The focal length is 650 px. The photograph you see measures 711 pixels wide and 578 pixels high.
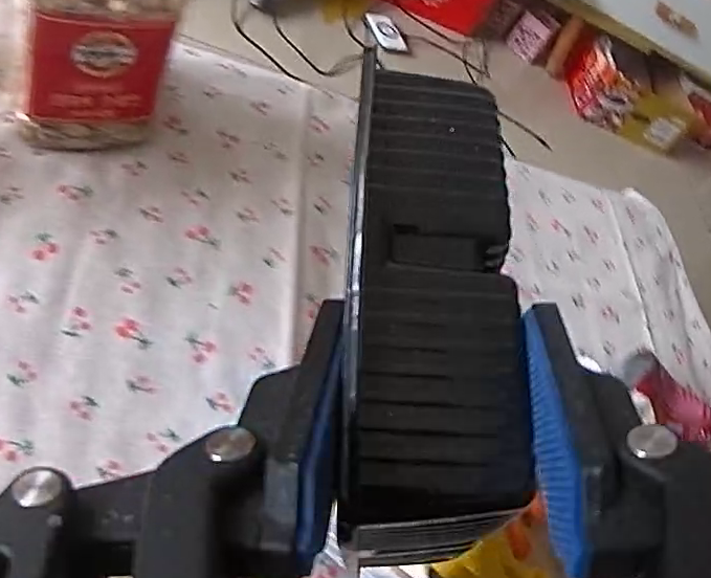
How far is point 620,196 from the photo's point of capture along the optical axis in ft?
1.890

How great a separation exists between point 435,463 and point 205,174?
1.039 feet

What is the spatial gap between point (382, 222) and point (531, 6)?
1332 millimetres

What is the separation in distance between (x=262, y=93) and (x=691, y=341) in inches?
16.34

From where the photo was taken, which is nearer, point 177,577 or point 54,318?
point 177,577

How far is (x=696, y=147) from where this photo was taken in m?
1.501

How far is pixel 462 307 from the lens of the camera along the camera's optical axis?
0.117m

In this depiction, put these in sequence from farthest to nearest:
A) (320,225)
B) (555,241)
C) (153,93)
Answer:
1. (555,241)
2. (320,225)
3. (153,93)

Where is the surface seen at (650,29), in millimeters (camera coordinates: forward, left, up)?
(1185, -626, 538)

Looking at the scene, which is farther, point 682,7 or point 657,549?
point 682,7

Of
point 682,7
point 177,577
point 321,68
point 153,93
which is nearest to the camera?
point 177,577

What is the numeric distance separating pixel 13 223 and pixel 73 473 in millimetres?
136

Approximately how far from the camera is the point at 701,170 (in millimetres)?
1443

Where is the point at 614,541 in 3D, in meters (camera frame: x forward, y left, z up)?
(0.068, -0.029, -0.031)

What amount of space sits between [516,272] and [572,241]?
81 millimetres

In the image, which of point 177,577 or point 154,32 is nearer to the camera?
point 177,577

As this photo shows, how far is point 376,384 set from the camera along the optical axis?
109mm

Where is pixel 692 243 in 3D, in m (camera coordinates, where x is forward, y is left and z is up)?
(1.229, -0.707, 0.075)

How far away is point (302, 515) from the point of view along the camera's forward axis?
0.077 m

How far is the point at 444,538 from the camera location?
4.47 inches

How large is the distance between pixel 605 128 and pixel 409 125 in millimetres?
1329

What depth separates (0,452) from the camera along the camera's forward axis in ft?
0.830

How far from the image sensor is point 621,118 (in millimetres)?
1297
